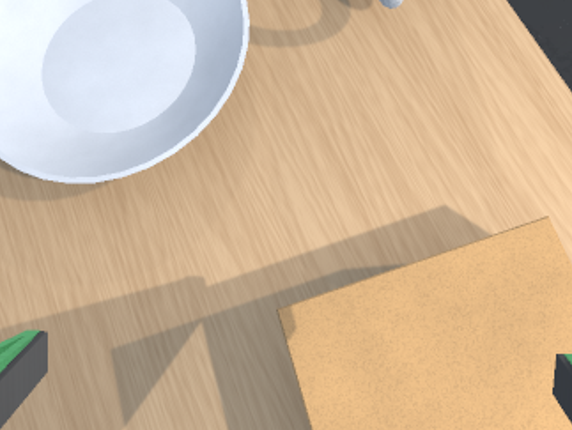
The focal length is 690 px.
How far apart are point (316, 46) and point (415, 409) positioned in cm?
20.1

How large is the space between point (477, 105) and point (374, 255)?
0.306 feet

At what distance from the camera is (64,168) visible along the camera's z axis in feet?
1.140

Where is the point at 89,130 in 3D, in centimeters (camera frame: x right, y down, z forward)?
(-10.5, -4.6, 37.1)

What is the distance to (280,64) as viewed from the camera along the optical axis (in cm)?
36.7

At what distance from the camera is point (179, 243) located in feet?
1.147

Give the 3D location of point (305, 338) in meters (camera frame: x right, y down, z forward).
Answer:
(0.007, 0.045, 0.258)

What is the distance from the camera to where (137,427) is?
33.0 centimetres

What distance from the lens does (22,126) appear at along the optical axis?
1.203 ft

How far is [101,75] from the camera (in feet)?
1.242

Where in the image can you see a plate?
[105, 50]

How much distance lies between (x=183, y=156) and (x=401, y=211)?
0.117m

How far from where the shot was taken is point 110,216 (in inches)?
14.16

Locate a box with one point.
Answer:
[447,391]

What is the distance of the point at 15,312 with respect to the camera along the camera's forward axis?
355 mm
